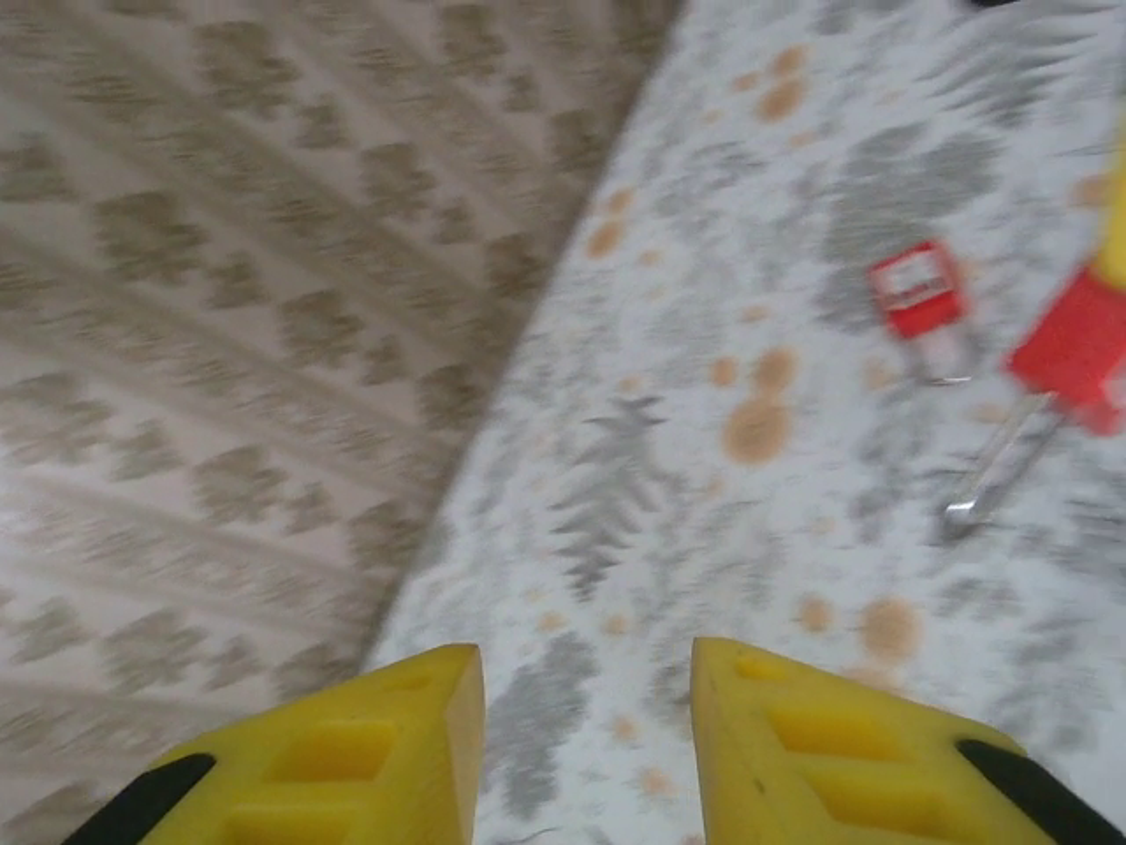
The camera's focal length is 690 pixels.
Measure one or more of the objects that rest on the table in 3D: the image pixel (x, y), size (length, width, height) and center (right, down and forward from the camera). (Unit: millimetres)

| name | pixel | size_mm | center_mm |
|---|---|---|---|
| red USB flash drive | [919, 291] | [70, 42, 21] | [202, -61, 372] |

